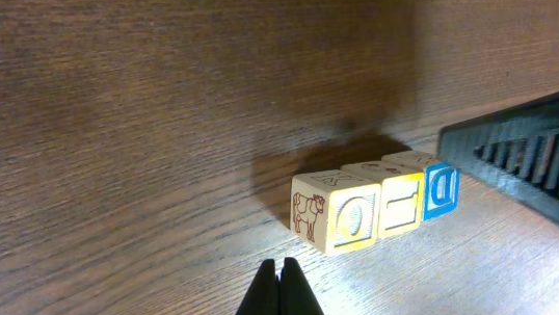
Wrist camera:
**Check the photo: how much farther is the surface at <507, 227> than the surface at <428, 178>, in centimeters?**
11.8 centimeters

**Find the distance between the surface at <392, 117> and the camera. (Unit: centimeters)**
19.5 centimeters

**Depth reading at the surface at <262, 199>, in centimeters?**
16.1 centimeters

**What's the straight distance from the surface at <392, 117> over to the surface at <221, 307>, in centimeters?**
13.7 centimeters

